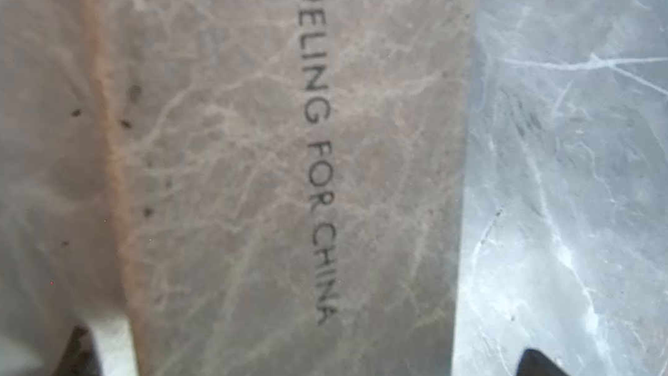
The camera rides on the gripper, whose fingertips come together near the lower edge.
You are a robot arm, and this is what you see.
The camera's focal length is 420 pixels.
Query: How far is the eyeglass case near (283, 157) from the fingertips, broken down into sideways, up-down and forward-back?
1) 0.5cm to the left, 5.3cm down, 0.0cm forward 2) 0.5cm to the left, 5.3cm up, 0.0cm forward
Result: 2
